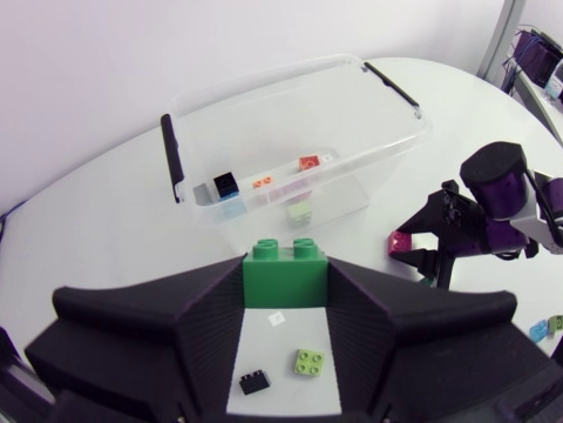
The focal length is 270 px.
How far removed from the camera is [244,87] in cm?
32.0

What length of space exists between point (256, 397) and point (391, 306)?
0.319 metres

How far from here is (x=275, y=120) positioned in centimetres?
37.9

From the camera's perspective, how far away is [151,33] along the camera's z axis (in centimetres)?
36.5

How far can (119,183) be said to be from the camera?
0.449 meters

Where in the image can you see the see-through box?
(271, 118)

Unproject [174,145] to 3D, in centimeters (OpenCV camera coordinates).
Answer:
(-10.7, -6.4, 24.3)

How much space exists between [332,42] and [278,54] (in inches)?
6.30

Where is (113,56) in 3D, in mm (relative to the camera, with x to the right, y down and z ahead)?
(-314, -277, 357)

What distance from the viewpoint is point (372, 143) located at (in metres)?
0.375

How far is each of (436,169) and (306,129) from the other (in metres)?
0.266

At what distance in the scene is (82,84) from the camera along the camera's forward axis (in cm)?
35.7

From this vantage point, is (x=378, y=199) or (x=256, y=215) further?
(x=378, y=199)

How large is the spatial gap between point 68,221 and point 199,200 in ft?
1.274

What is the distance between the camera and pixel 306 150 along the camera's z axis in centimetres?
45.7

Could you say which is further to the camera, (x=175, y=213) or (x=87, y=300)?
(x=175, y=213)

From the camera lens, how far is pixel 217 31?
1.407ft

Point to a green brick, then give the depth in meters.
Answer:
[285,269], 0.098 meters

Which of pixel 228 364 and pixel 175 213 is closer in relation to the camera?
pixel 228 364
